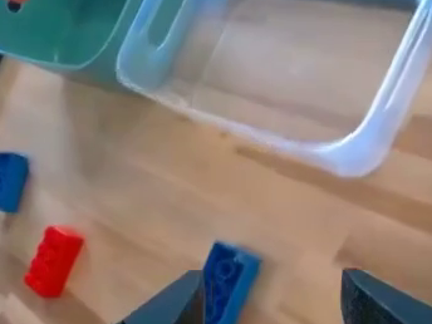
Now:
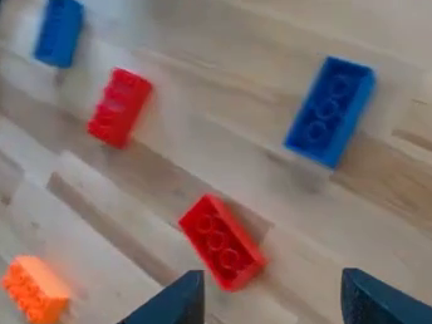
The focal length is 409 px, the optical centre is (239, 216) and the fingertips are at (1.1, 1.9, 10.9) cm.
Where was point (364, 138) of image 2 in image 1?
[254, 310]
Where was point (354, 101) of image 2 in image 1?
[238, 284]
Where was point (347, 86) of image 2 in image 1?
[232, 269]
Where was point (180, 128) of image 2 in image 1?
[105, 282]
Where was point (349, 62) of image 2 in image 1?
[233, 248]
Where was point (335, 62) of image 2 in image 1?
[222, 248]
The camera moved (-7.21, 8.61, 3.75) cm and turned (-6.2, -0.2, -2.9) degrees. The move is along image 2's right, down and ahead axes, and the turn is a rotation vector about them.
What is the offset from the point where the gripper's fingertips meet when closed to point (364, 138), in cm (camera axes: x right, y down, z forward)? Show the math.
Match in image 1: (254, 310)
Lens distortion: small
With the camera's turn undone = (254, 310) rotated by (6.2, 0.2, 2.9) degrees = (252, 265)
Shift in y = 265 - 138 = 127 px
Pixels from centre = 265 - 216 = 49 px
Depth = (focal length · move down - pixels from centre · move ahead) / shift = (409 · 8.61 - 49 · 3.75) / 127 = (3521.49 - 183.75) / 127 = 3337.74 / 127 = 26.3 cm
Right of the camera = (x - centre x) · depth / focal length = (364 - 239) · 26.3 / 409 = 8.0 cm
Down from the camera = (y - centre y) · depth / focal length = (138 - 216) · 26.3 / 409 = -5.0 cm
From the fingertips = (right, down, depth) - fingertips = (8.0, -5.0, 26.3) - (1.1, 1.9, 10.9) = (6.9, -6.9, 15.4) cm
Is that point where the fingertips would close? no
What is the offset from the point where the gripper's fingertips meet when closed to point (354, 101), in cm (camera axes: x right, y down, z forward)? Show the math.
Match in image 1: (238, 284)
Lens distortion: small
With the camera's turn undone = (238, 284) rotated by (6.2, 0.2, 2.9) degrees = (237, 239)
Shift in y = 239 - 101 = 138 px
Pixels from centre = 239 - 216 = 23 px
Depth = (focal length · move down - pixels from centre · move ahead) / shift = (409 · 8.61 - 23 · 3.75) / 138 = (3521.49 - 86.25) / 138 = 3435.24 / 138 = 24.9 cm
Right of the camera = (x - centre x) · depth / focal length = (354 - 239) · 24.9 / 409 = 7.0 cm
Down from the camera = (y - centre y) · depth / focal length = (101 - 216) · 24.9 / 409 = -7.0 cm
From the fingertips = (right, down, depth) - fingertips = (7.0, -7.0, 24.9) - (1.1, 1.9, 10.9) = (5.9, -8.9, 14.0) cm
Is that point where the fingertips would close? no
